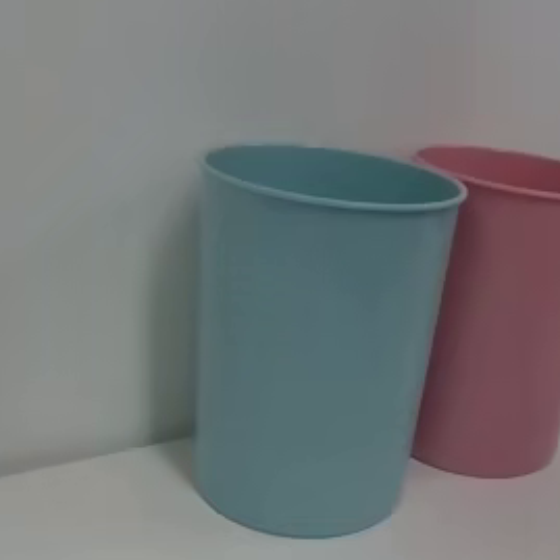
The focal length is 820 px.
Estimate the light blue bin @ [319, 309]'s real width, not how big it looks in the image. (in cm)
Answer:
I'd say 14.0 cm.
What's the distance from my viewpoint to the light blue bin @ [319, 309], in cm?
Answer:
Looks like 45.2 cm.
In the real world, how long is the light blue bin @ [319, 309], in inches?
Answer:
Best guess, 10.4 in.
